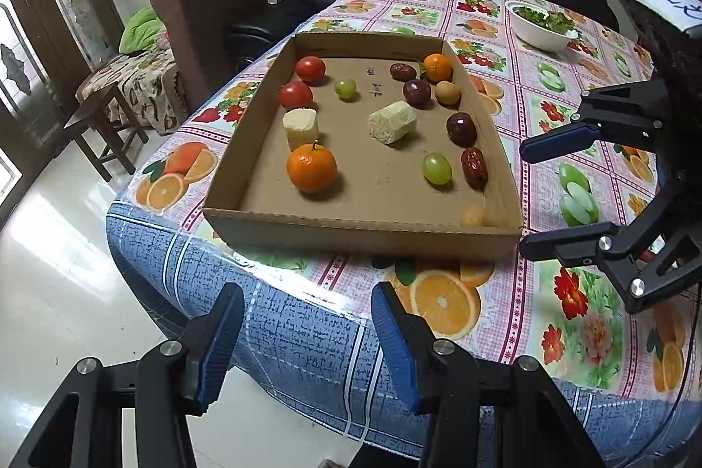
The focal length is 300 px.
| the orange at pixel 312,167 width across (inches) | 1.4 |
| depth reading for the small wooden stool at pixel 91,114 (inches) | 49.7 |
